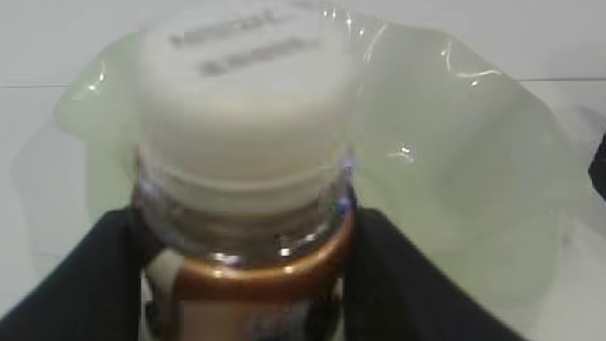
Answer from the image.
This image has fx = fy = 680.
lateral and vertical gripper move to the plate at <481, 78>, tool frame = Right 11.9 cm, down 5.0 cm
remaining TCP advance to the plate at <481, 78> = 21.5 cm
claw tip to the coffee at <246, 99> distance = 4.7 cm
